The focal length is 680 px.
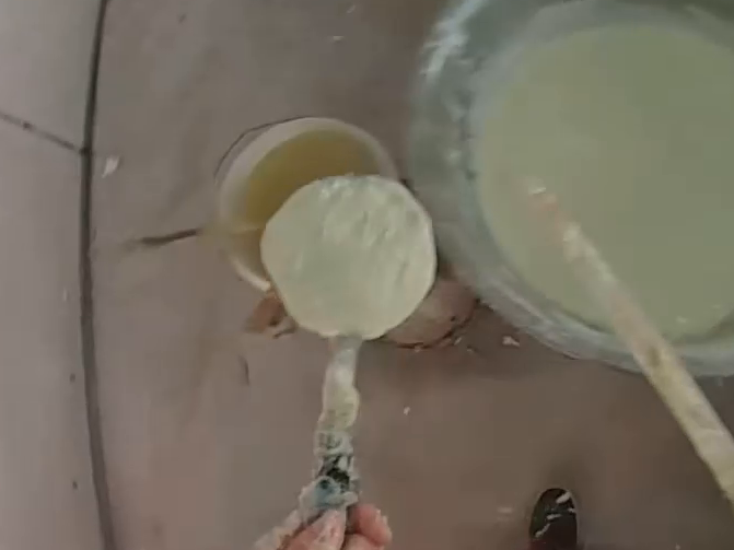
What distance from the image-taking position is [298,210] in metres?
0.391

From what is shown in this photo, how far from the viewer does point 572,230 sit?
0.478m

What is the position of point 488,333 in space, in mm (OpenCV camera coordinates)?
(242, 115, 1329)

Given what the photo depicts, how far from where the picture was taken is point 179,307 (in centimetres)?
167.5

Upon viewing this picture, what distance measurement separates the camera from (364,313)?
388mm

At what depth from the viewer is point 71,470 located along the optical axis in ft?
5.518

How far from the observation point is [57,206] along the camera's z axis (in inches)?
74.39

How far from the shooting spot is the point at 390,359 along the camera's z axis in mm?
1370

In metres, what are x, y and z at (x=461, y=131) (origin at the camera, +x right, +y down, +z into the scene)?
(0.112, -0.182, 0.826)

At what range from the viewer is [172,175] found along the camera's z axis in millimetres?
1735

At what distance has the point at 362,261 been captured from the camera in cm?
38.9

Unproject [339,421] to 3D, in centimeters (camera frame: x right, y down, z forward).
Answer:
(-1.5, 7.7, 35.2)
